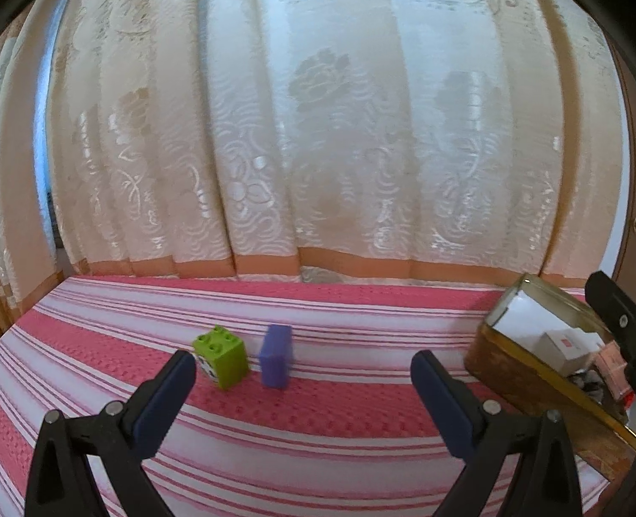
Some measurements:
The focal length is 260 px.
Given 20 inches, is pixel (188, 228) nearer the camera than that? Yes
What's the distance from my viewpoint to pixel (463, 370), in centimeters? Approx. 20.2 centimeters
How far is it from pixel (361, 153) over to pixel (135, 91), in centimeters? Approx. 32.4 centimeters
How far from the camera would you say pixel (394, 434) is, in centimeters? Approx. 14.9 centimeters
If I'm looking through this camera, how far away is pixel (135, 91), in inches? Approx. 9.3 inches
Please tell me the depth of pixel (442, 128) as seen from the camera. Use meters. Approx. 0.268 meters
